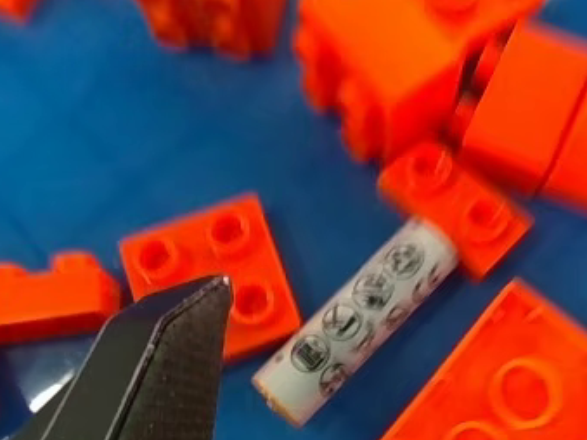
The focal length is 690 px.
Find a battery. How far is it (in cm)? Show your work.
Position in the image: (335, 343)
Edge pixels: (271, 406), (442, 235)
Size in pixels = √((442 − 271)² + (406 − 235)²) = 242 px
Real size ≈ 4.7 cm
Distance = focal length × real size / size in pixels = 690 × 4.7 / 242 = 13.4 cm
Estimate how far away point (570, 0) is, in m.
0.160
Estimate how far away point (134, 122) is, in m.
0.156
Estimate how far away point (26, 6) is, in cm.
16.6
